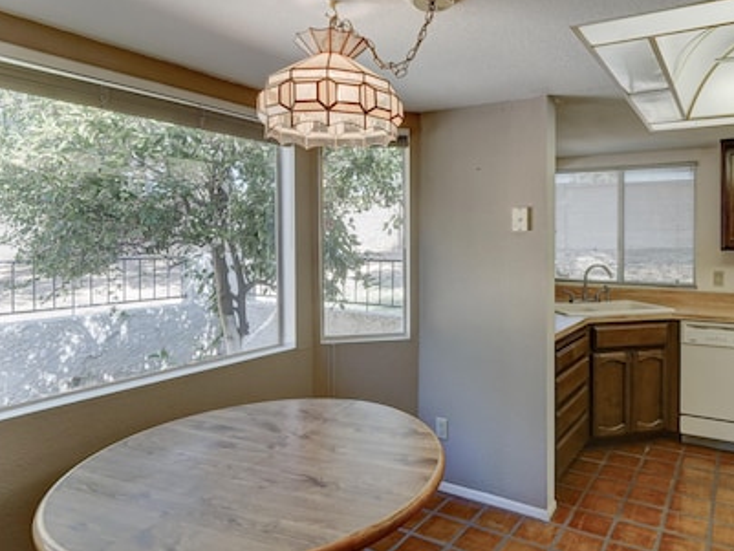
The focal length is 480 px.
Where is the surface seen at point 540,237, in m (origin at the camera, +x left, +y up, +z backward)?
(-0.91, 0.20, -2.32)

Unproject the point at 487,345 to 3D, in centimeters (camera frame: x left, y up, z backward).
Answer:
(-68, -38, -256)

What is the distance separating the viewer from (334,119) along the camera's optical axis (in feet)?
4.35

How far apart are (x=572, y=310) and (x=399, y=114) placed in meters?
2.50

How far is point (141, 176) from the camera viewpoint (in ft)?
7.14

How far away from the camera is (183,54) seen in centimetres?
202

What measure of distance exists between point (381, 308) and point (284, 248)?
0.65m

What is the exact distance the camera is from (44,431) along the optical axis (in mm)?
1892

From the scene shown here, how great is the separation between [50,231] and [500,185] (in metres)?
1.94

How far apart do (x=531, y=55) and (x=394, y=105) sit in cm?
83

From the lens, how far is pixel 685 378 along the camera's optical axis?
117 inches

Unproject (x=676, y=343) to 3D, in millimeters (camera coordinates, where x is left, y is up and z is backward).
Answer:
(-2140, -472, -2991)

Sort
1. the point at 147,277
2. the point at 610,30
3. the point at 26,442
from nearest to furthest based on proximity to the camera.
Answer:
the point at 610,30 < the point at 26,442 < the point at 147,277

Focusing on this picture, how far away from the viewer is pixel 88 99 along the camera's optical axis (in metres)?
1.95

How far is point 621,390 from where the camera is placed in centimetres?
300

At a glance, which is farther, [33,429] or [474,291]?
[474,291]

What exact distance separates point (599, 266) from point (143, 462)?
11.1ft

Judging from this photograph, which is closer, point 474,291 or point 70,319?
point 70,319

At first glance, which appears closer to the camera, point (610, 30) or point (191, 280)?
point (610, 30)

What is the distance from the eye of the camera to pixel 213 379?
2331 millimetres

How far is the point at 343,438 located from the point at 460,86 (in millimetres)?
1632

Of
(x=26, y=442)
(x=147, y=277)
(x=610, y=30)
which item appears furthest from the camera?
(x=147, y=277)

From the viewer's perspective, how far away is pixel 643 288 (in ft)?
11.5
